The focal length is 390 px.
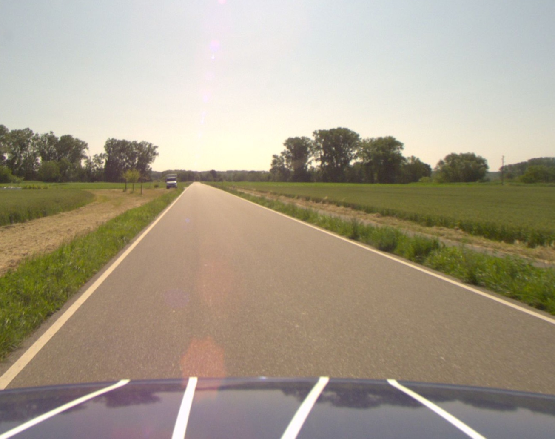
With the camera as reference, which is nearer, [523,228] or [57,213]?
[523,228]

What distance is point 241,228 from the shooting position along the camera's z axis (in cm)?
1328

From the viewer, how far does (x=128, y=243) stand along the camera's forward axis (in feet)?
30.4

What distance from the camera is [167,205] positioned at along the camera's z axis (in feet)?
73.5

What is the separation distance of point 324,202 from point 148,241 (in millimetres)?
21723

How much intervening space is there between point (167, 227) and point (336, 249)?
6.11 m

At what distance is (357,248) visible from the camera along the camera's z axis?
35.6 feet

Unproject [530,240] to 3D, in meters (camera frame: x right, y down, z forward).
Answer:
(6.97, 0.53, 13.15)

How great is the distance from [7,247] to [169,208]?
40.1ft

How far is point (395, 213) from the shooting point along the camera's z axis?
2057 centimetres

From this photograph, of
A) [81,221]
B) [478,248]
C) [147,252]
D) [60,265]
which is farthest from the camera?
[81,221]

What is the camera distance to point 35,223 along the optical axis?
54.0 ft

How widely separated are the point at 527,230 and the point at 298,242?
24.1 ft

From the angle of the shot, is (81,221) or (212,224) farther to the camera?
(81,221)

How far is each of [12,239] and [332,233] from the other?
10954 millimetres

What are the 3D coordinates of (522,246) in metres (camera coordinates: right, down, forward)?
(6.85, 0.69, 13.33)

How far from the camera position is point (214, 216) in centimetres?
1695

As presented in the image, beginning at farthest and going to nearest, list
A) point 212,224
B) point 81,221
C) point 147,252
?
1. point 81,221
2. point 212,224
3. point 147,252

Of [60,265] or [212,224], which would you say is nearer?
[60,265]

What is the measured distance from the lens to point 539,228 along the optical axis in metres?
14.3

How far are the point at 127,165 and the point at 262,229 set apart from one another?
56.9m

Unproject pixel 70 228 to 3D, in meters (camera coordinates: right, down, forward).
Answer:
(-8.66, 0.41, 14.71)

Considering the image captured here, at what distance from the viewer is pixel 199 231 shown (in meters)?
12.2
